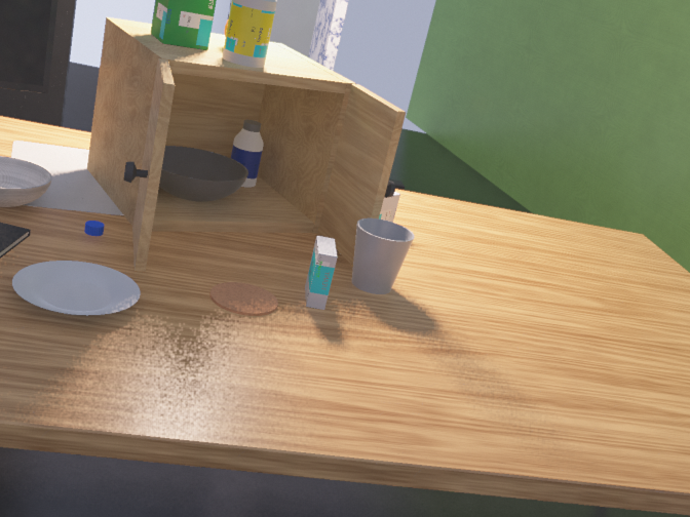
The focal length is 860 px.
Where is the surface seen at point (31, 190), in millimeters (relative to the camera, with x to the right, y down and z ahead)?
(-440, -96, 1225)

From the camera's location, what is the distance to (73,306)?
3.341 ft

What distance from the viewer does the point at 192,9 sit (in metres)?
1.29

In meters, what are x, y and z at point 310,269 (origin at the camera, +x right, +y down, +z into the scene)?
(-0.048, 0.015, 1.201)

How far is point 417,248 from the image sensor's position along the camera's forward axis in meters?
1.49

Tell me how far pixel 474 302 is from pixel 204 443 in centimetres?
60.3

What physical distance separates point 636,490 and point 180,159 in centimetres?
91.4

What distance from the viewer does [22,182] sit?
131.3cm

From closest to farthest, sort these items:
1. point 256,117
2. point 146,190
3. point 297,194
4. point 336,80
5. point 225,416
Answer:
point 225,416 < point 146,190 < point 336,80 < point 297,194 < point 256,117

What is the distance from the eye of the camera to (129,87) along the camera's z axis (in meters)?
1.30

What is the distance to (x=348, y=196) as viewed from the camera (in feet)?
4.45

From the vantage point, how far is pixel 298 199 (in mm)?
1480

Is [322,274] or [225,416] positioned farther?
[322,274]

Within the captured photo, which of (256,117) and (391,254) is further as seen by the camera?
(256,117)

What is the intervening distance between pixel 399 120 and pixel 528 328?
0.36 meters

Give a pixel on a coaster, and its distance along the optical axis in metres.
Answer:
(243, 299), 1.140 metres

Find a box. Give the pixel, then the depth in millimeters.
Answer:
(320,273), 1152 millimeters

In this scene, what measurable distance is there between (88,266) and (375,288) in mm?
402

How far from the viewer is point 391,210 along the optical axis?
1.51 m
